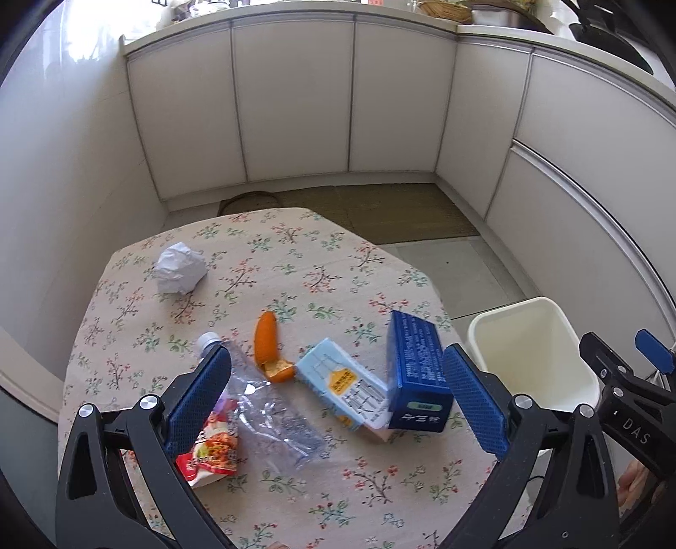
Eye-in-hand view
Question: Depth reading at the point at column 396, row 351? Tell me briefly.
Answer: Close to 228 millimeters.

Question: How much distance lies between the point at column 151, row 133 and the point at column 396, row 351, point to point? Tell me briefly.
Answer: About 1038 millimeters, straight-line.

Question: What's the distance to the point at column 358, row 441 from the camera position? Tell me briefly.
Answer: 225 millimeters.

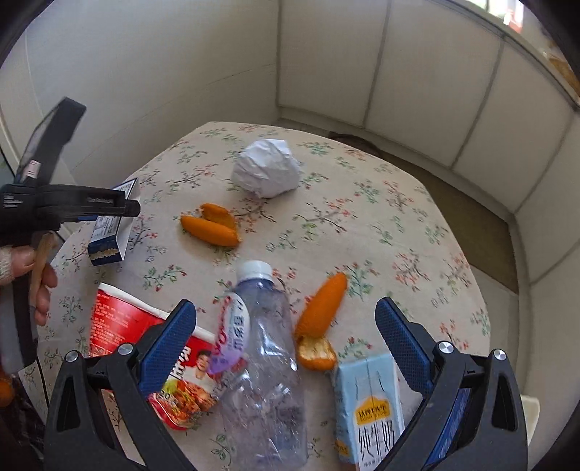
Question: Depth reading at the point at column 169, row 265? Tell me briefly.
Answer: Close to 223 millimeters.

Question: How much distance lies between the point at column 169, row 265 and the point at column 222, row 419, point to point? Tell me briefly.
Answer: About 167 millimeters, straight-line.

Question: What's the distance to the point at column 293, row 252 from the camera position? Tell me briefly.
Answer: 239 millimeters.

